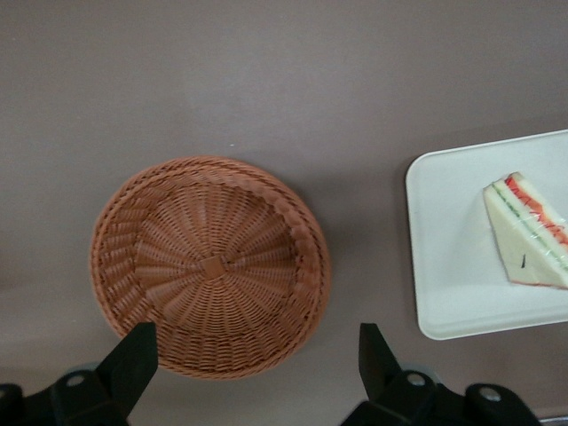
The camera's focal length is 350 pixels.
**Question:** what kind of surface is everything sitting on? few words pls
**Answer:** plain grey tabletop-like surface

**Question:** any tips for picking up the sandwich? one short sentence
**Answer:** Grip it gently by its sides so the soft bread doesn't get squashed and the filling stays in.

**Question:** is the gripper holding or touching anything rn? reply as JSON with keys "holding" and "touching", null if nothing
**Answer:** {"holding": null, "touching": null}

**Question:** Sideways, where's the reddish-brown wicker basket at [209, 267] compared to the fingertips?
**Answer:** 89 millimeters to the left

